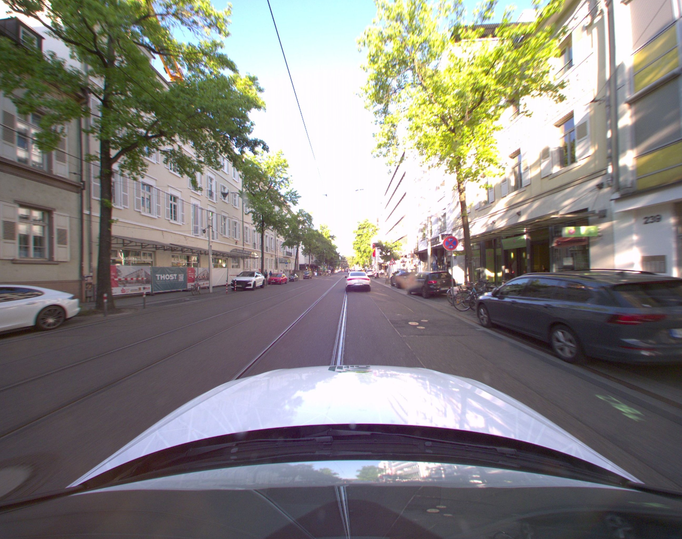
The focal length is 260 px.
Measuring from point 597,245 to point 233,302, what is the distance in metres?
15.6

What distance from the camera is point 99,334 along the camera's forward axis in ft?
22.9

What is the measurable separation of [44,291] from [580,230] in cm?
1731

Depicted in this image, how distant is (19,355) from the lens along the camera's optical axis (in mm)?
5264

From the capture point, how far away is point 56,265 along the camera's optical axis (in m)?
12.7

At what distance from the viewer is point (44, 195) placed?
12259mm

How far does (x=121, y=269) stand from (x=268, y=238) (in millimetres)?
30246

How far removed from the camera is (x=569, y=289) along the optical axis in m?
4.25

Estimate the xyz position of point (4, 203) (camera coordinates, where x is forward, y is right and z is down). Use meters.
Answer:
(10.81, -13.87, -2.71)

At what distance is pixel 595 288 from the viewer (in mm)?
3873

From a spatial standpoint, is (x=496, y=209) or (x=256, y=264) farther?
(x=256, y=264)

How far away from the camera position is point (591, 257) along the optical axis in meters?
9.06

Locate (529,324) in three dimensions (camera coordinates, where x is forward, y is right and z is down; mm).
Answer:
(5027, 3749, 1083)

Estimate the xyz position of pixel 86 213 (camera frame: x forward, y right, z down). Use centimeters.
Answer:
(1408, -1375, -301)

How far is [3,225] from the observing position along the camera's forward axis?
10764 mm

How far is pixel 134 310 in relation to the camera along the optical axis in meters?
11.5

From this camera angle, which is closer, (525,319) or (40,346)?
(525,319)

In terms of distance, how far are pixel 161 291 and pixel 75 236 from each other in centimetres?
632

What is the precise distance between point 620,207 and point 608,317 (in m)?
6.94

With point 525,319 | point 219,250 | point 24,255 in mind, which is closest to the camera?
point 525,319

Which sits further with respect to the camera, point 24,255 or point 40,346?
point 24,255

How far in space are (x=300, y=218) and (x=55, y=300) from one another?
134 ft

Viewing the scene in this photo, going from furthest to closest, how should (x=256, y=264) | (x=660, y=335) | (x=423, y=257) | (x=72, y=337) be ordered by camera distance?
(x=256, y=264) > (x=423, y=257) > (x=72, y=337) > (x=660, y=335)
